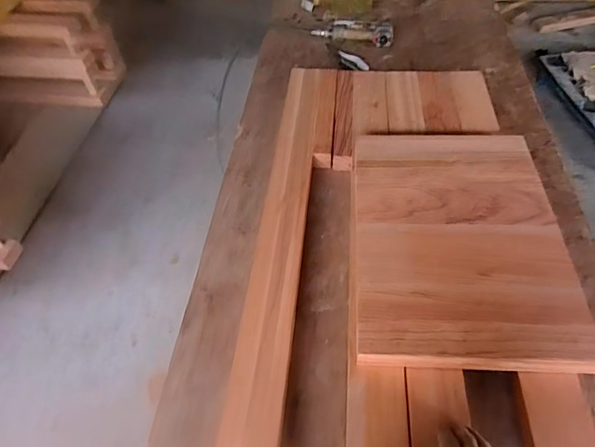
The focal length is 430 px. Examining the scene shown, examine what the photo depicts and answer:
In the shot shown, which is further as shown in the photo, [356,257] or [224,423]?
[356,257]

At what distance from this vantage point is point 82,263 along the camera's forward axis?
182.4 cm

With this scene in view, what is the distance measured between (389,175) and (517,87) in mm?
618

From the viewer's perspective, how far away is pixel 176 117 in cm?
228.9

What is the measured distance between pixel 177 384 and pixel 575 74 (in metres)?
2.451

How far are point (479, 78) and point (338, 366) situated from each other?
34.88 inches

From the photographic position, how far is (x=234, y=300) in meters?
0.838

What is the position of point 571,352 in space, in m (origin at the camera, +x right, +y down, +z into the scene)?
(0.424, 0.200, 0.640)

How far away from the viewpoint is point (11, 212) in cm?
185.0

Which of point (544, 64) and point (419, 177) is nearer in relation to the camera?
point (419, 177)

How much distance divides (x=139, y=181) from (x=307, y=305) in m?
1.604

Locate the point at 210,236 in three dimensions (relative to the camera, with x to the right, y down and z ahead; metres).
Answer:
(-0.186, 0.031, 0.926)

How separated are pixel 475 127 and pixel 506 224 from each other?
351 mm

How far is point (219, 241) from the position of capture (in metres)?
0.919

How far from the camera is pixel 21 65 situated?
170.5 cm

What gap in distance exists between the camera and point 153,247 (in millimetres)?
2019

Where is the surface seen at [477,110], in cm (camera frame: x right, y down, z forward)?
(45.2, -28.1, 107.6)

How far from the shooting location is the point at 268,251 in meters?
0.848

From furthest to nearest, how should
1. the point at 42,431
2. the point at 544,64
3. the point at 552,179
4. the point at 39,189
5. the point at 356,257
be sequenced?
1. the point at 544,64
2. the point at 39,189
3. the point at 42,431
4. the point at 552,179
5. the point at 356,257

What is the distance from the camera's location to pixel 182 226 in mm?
2085

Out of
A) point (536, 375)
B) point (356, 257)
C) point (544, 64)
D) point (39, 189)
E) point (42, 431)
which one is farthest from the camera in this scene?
point (544, 64)

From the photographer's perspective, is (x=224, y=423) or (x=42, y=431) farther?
(x=42, y=431)

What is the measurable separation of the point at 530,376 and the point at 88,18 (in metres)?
2.058
